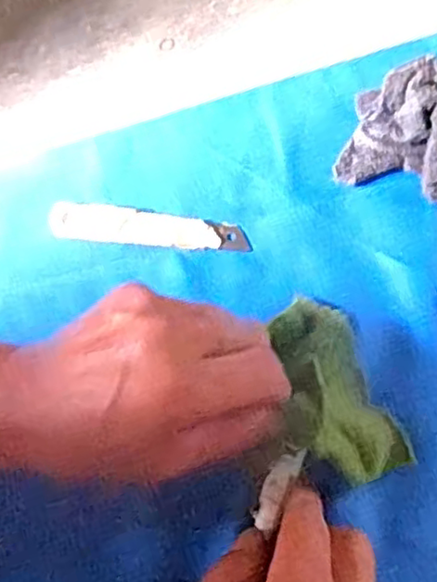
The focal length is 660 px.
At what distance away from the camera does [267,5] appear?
1330 mm

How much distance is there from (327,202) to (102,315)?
17.0 cm

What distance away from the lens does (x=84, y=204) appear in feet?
1.336

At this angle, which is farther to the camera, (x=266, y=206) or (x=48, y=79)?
(x=48, y=79)

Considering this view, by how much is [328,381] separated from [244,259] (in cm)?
9.6

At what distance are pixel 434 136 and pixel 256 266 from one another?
0.428ft

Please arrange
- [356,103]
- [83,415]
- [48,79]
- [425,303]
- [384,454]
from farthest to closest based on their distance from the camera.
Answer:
[48,79] > [356,103] > [425,303] > [384,454] > [83,415]

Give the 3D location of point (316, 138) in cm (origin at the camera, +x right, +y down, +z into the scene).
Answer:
(6.2, -9.7, 42.1)

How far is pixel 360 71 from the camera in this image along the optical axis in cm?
43.9

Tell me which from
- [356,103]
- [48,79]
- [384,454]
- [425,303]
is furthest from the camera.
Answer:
[48,79]

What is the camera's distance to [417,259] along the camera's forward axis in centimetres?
38.4

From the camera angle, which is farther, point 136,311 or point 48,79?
point 48,79

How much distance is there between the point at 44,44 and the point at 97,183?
1.020 metres

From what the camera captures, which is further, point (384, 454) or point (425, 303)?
point (425, 303)

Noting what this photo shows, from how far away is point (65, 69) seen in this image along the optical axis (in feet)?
4.277

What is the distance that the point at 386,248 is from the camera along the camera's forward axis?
38.8 centimetres

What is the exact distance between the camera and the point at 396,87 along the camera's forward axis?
1.303ft

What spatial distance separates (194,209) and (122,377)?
155 mm

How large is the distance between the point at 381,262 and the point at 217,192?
4.25 inches

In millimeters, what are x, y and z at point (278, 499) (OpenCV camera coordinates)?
(29, 100, 312)

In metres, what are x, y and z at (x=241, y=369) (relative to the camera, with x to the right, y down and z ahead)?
(0.010, 0.034, 0.283)

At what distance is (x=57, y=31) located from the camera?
1316 millimetres

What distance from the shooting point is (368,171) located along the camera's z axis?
406mm
